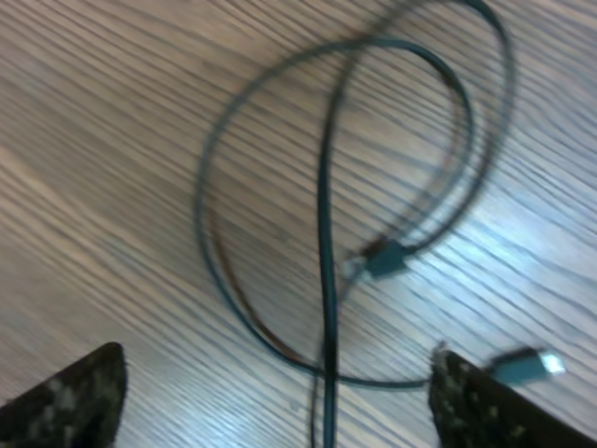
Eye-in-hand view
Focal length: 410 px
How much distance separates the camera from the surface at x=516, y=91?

About 193 millimeters

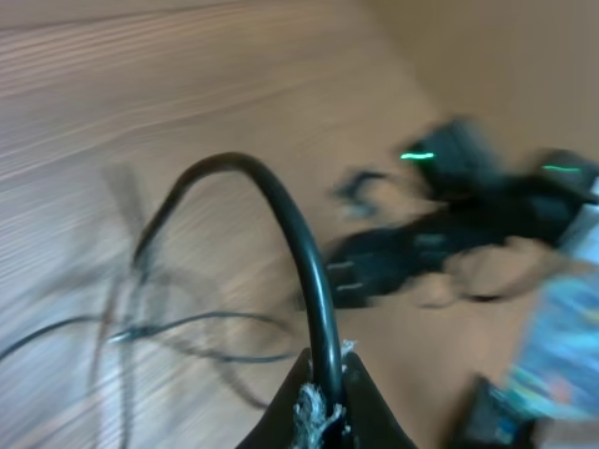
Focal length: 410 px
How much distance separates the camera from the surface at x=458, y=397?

About 613 millimeters

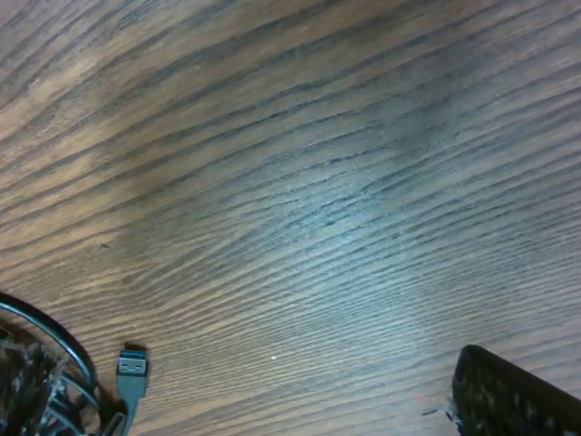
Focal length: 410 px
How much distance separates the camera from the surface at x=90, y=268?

About 156 millimeters

